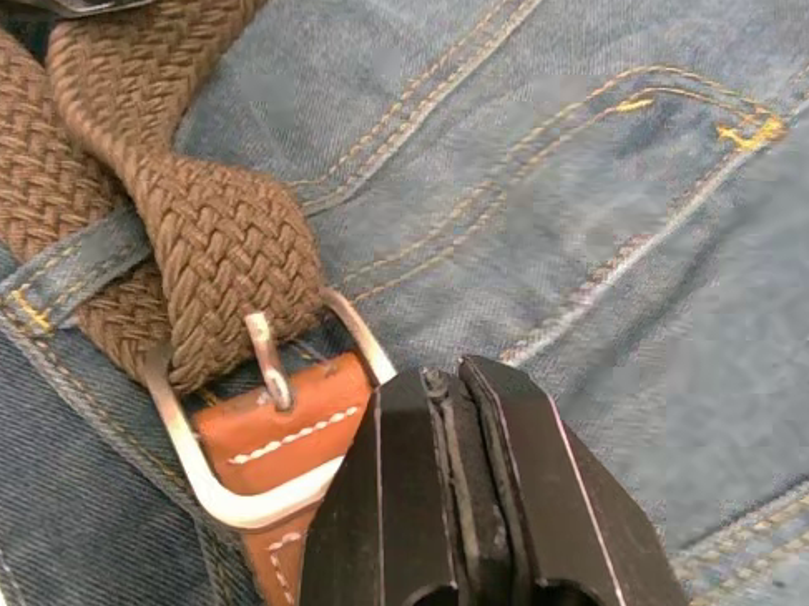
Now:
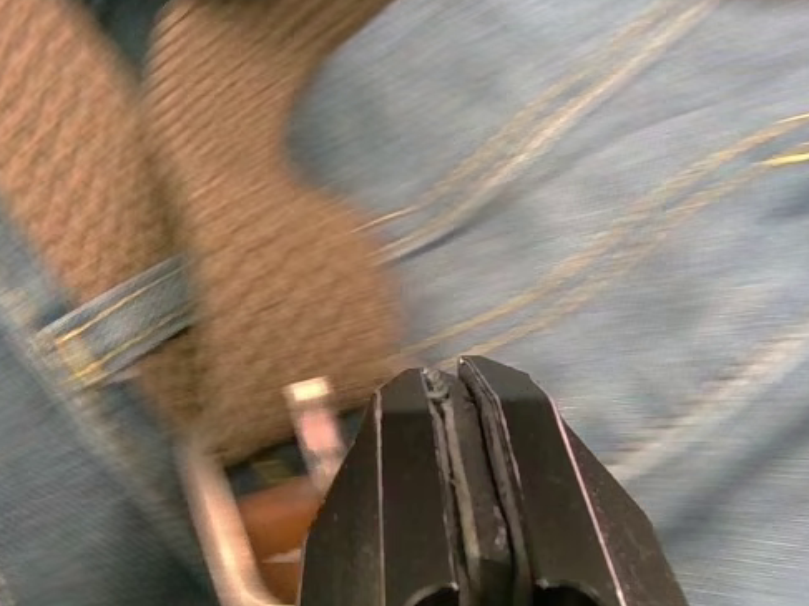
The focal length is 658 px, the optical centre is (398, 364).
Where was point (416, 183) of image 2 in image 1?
[317, 156]
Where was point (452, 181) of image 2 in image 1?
[348, 152]
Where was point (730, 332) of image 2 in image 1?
[586, 248]
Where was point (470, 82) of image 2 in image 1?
[357, 71]
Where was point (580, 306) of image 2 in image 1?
[463, 240]
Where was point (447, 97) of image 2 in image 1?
[338, 85]
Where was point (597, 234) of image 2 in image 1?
[472, 183]
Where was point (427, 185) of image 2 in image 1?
[327, 157]
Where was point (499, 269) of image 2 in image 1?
[393, 218]
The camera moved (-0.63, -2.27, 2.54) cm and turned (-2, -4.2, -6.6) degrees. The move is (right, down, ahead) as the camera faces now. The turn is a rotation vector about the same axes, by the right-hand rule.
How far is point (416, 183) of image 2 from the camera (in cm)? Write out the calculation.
Same point in image 1: (317, 156)
Lens distortion: small
With the camera's turn undone = (317, 156) rotated by (2, 4.2, 6.6) degrees = (391, 126)
Disparity in y = 126 − 183 = -57 px
Pixels from centre = 126 − 364 = -238 px
Depth = (focal length × move down − pixels from centre × move ahead) ÷ disparity = (658 × (-2.27) − (-238) × 2.54) ÷ (-57) = (-1493.66 − (-604.52)) ÷ (-57) = -889.14 ÷ (-57) = 15.6 cm
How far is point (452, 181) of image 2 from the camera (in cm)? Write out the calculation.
Same point in image 1: (348, 152)
Lens distortion: small
With the camera's turn undone = (348, 152) rotated by (2, 4.2, 6.6) degrees = (422, 125)
Disparity in y = 125 − 181 = -56 px
Pixels from centre = 125 − 364 = -239 px
Depth = (focal length × move down − pixels from centre × move ahead) ÷ disparity = (658 × (-2.27) − (-239) × 2.54) ÷ (-56) = (-1493.66 − (-607.06)) ÷ (-56) = -886.6 ÷ (-56) = 15.8 cm
